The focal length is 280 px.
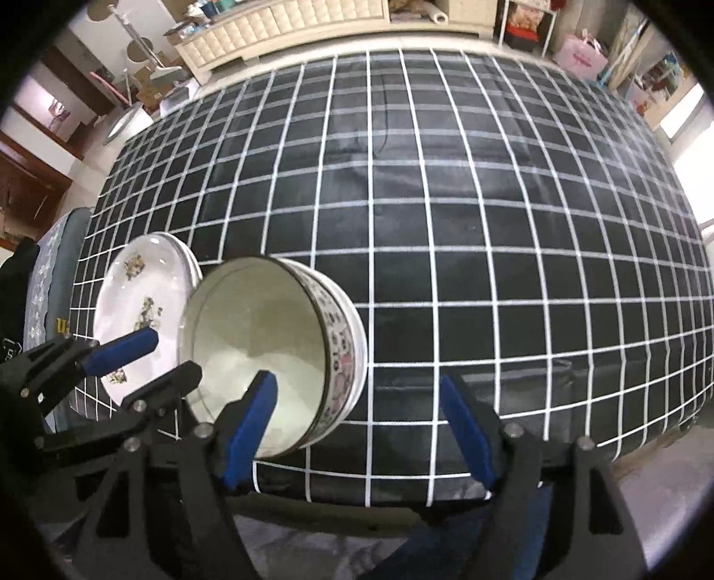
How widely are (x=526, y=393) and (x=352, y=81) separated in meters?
0.417

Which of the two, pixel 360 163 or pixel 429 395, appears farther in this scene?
pixel 360 163

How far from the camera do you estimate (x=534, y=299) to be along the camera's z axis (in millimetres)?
201

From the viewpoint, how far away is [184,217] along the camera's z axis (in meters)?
0.274

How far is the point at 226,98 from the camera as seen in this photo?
12.64 inches

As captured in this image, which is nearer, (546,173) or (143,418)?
(143,418)

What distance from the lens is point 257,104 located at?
0.301 m

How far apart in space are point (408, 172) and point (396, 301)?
0.128m

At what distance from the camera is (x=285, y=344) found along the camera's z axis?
0.169 m

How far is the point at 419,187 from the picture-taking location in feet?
0.774

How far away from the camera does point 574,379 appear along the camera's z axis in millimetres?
180

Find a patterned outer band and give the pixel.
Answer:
(338, 352)

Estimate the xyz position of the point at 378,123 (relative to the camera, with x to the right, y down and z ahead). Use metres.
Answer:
(0.023, -0.202, 0.260)

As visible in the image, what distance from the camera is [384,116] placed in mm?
261

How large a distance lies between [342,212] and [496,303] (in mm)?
158

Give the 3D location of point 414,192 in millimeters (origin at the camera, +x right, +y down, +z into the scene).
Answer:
(52, -102, 235)

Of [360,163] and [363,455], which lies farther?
[360,163]

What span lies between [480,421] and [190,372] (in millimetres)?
142
